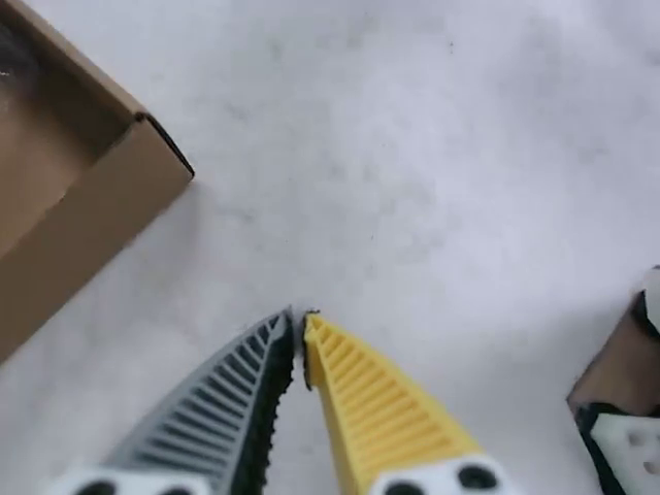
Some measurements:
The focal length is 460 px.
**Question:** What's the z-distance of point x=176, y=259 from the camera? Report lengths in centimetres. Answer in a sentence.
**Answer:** The z-distance from the camera to point x=176, y=259 is 21.5 cm.

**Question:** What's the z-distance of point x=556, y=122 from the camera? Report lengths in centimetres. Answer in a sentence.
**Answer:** The z-distance from the camera to point x=556, y=122 is 21.6 cm.

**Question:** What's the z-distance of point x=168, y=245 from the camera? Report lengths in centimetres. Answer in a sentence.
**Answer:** The z-distance from the camera to point x=168, y=245 is 21.6 cm.

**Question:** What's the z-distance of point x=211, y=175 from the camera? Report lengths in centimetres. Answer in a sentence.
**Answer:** The z-distance from the camera to point x=211, y=175 is 22.6 cm.

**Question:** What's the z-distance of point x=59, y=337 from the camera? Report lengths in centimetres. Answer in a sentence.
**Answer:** The z-distance from the camera to point x=59, y=337 is 20.6 cm.

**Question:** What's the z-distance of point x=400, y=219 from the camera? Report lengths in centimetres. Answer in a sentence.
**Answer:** The z-distance from the camera to point x=400, y=219 is 21.0 cm.

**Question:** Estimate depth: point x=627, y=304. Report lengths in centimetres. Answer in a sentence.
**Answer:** The estimated depth of point x=627, y=304 from the camera is 19.1 cm.

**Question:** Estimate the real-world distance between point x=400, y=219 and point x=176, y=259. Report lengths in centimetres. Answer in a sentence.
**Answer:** Point x=400, y=219 and point x=176, y=259 sit about 10.4 cm from each other.

